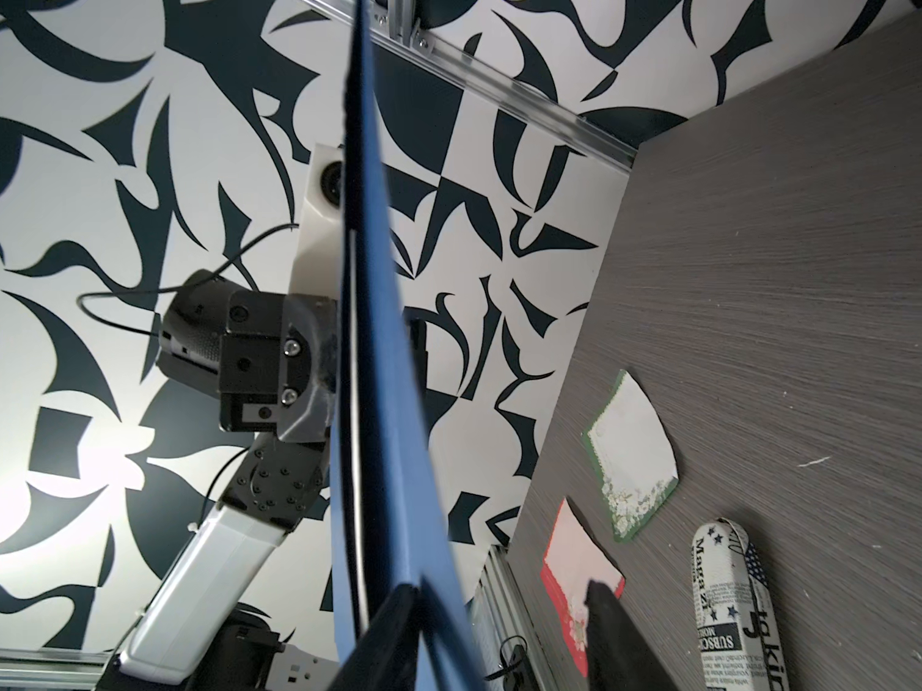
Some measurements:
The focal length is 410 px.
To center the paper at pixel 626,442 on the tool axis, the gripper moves 14.1cm to the right and 21.5cm down.
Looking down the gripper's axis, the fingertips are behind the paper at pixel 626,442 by 35.4cm.
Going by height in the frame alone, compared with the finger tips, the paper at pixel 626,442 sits higher.
